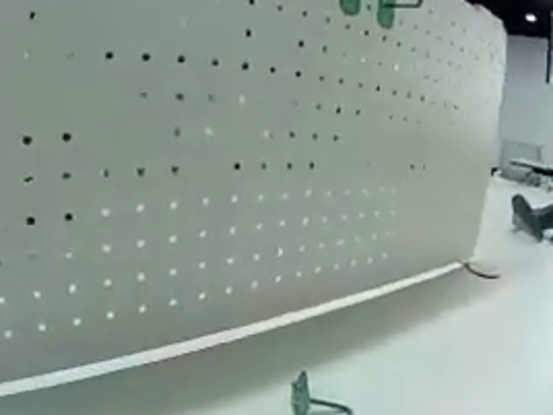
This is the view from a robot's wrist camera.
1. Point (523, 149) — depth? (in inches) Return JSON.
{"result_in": 148.3}
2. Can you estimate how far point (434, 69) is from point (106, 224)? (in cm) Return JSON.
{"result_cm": 38.4}
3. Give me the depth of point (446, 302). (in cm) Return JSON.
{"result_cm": 49.2}
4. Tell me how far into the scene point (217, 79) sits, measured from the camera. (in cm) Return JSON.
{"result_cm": 30.4}
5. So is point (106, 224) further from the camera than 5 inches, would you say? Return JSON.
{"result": true}
